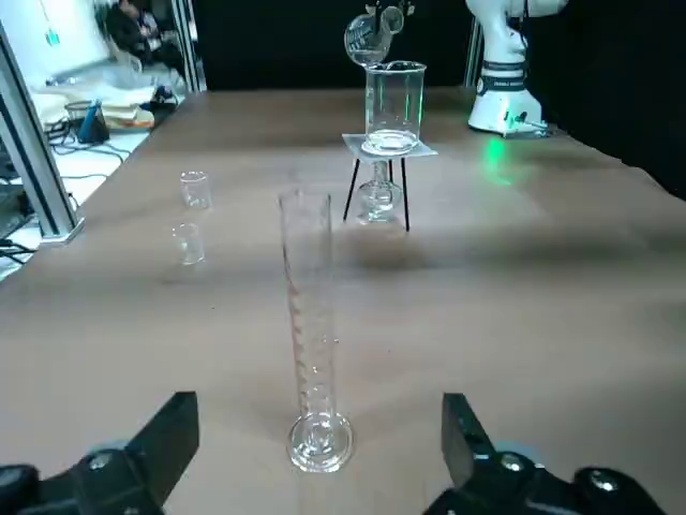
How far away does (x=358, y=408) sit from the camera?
40.6 centimetres

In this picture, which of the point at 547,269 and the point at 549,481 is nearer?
the point at 549,481

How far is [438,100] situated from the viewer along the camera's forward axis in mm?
1516

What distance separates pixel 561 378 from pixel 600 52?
3.133 feet

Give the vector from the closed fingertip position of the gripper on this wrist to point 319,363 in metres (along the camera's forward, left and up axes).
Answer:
(0.167, 0.011, -0.027)

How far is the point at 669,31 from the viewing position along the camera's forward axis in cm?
83.1

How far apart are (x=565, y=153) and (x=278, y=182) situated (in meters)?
0.710

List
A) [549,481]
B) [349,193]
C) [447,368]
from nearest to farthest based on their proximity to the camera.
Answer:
[549,481], [447,368], [349,193]

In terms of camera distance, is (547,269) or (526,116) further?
(526,116)

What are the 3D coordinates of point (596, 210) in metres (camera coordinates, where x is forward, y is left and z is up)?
(0.761, -0.464, 0.097)

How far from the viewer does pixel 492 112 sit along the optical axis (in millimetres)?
1153

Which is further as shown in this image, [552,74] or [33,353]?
[552,74]

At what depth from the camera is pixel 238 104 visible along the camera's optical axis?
58.26 inches

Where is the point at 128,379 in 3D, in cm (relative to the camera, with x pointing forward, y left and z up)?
(43.4, 22.8, -12.2)

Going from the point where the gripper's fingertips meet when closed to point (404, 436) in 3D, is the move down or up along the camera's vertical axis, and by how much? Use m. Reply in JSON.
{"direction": "down", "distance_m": 0.108}

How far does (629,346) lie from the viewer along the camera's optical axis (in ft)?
1.555

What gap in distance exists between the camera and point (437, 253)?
64.0 cm

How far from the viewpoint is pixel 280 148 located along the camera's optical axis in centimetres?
106.3

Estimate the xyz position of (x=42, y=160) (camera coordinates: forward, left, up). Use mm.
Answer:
(632, 464, 158)

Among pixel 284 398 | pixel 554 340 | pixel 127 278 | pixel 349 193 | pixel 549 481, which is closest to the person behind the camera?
pixel 549 481

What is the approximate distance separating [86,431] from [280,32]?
1586mm

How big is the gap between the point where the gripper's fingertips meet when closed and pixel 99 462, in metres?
0.078

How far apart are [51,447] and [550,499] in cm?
42.9

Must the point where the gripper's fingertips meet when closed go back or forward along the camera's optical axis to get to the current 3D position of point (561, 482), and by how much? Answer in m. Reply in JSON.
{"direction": "back", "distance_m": 0.059}

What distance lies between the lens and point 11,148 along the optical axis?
23.85 inches

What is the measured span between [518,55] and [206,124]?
89.8cm

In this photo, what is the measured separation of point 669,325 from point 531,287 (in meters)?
0.161
